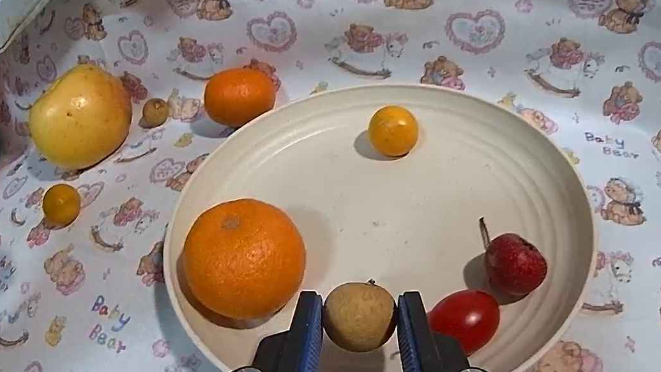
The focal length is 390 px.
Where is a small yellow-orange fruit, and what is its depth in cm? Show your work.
Pixel: (393, 130)
Endpoints: (374, 112), (411, 149)
Apparent span = sqrt((411 - 374)^2 + (149 - 112)^2) = 52 px
True span ≈ 2.9 cm
Distance = focal length * true span / apparent span = 390 * 2.9 / 52 = 21.8 cm
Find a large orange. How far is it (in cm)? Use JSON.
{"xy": [245, 258], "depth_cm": 13.3}
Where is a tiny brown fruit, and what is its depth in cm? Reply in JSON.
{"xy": [156, 111], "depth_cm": 28.5}
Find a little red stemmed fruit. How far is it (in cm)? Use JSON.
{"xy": [515, 264], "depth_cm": 13.8}
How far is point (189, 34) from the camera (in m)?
0.25
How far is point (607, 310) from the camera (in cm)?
14.2
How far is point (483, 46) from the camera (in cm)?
22.3
